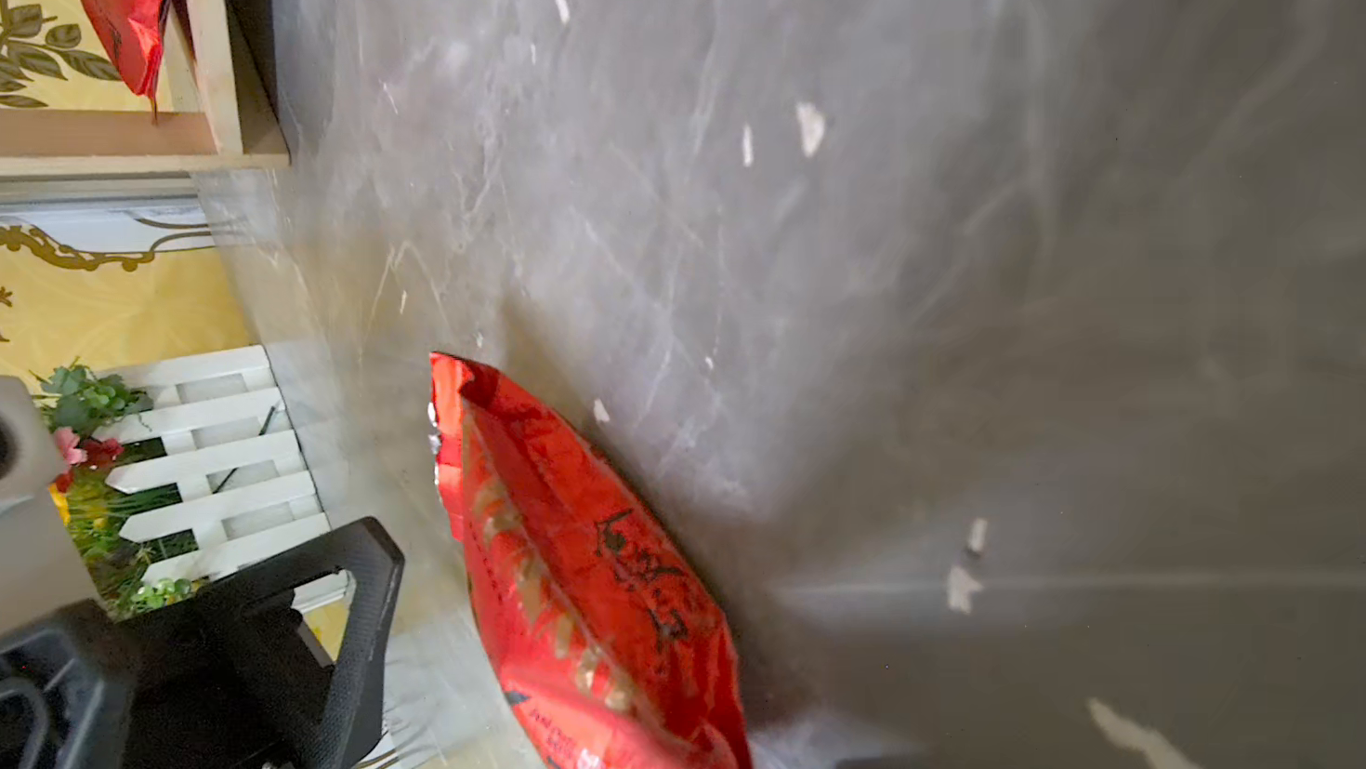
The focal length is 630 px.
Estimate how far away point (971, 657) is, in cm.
7.3
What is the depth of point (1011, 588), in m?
0.07
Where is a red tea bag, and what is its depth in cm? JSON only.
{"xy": [601, 624], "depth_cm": 9.7}
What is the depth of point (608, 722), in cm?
9.2
